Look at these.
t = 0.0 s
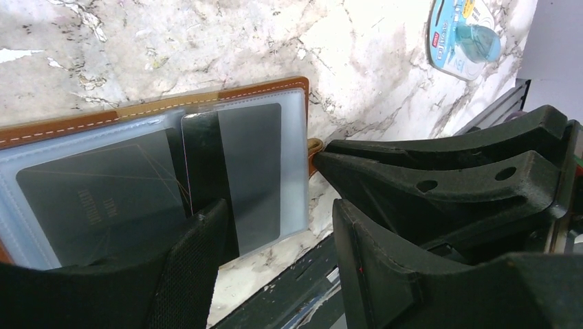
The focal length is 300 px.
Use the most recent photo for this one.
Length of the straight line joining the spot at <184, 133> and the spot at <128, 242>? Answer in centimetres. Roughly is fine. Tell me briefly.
About 5 cm, straight-line.
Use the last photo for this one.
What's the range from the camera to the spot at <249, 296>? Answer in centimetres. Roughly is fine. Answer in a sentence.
It's 21 cm away.
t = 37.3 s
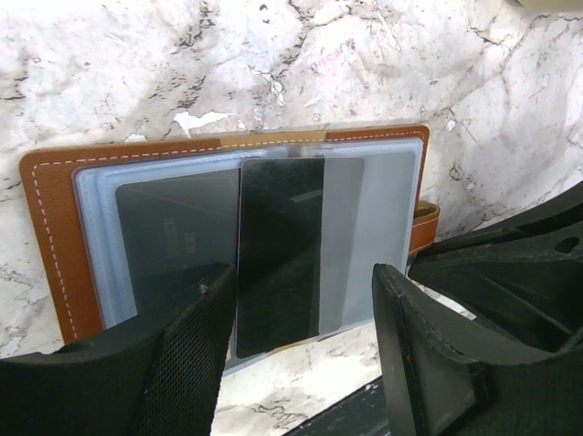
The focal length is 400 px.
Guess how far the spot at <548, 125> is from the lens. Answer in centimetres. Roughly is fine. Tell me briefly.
24 cm or so.
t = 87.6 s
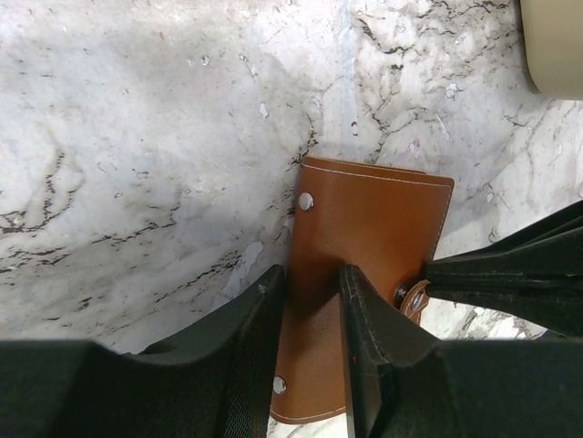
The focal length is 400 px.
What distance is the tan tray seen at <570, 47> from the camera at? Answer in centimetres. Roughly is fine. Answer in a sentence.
That's 17 cm.
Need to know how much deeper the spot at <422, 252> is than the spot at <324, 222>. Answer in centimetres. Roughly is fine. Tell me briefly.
Roughly 3 cm.
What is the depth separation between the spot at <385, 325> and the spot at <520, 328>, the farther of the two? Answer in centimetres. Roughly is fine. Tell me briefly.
Roughly 20 cm farther from the camera.
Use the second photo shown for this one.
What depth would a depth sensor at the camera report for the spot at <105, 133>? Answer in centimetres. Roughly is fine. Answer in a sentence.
Its depth is about 13 cm.
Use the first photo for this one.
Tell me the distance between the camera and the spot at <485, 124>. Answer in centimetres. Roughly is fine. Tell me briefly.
Close to 46 cm.
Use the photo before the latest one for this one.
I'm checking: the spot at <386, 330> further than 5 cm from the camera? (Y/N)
Y
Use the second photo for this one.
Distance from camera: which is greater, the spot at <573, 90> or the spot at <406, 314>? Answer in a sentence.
That would be the spot at <573, 90>.
